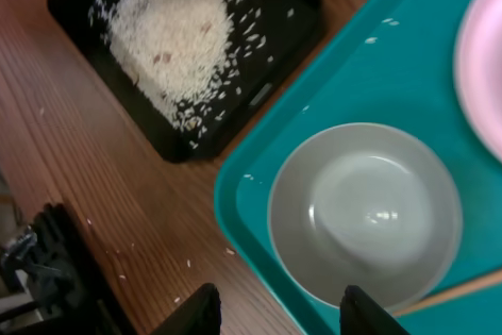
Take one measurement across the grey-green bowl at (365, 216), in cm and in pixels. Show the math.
Real span ≈ 12.6 cm
Edges: (268, 204), (462, 227)
Span in the image = √((462 - 268)² + (227 - 204)²) = 195 px
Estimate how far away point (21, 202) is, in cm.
41.3
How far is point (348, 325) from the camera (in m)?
0.085
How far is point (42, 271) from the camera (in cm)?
35.2
